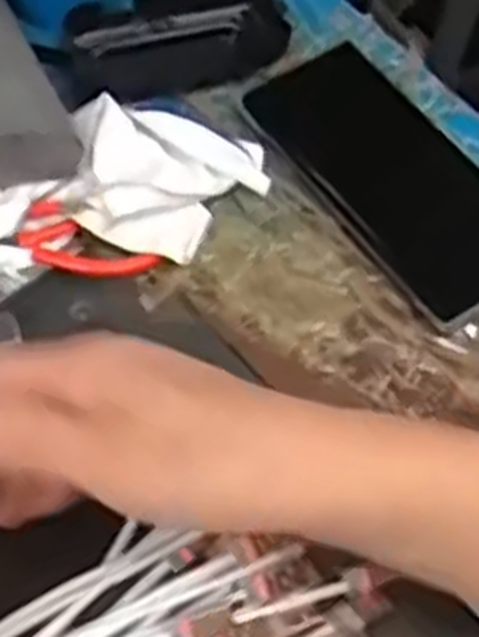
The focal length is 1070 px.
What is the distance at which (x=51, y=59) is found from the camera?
0.539 meters

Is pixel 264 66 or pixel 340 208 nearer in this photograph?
pixel 340 208

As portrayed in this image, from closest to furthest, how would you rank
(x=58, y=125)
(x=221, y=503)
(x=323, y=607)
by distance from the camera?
1. (x=221, y=503)
2. (x=323, y=607)
3. (x=58, y=125)

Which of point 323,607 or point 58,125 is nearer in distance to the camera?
point 323,607

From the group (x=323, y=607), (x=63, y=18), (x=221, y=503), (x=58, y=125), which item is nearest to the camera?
(x=221, y=503)

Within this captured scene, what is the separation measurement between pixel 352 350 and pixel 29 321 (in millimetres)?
146

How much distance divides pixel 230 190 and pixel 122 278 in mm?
69

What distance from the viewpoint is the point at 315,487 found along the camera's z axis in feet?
1.147

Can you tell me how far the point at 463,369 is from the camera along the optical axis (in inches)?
19.19

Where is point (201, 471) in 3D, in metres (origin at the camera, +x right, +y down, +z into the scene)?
(-0.012, 0.050, 0.348)

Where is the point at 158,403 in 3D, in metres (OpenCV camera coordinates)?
(-0.027, 0.028, 0.351)

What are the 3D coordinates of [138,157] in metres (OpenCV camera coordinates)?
(-0.048, -0.076, 0.513)

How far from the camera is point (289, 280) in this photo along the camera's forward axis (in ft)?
1.651

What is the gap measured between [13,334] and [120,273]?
0.203 ft

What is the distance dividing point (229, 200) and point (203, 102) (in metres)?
0.064

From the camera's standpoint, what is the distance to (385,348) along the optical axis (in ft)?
1.606

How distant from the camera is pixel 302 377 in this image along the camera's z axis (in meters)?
0.480

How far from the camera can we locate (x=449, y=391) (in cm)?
48.1

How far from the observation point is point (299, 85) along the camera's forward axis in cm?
55.2

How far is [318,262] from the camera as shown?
1.676 ft

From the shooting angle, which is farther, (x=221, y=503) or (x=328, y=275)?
(x=328, y=275)

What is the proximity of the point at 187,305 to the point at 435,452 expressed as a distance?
16.7 cm

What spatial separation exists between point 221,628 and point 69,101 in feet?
0.901
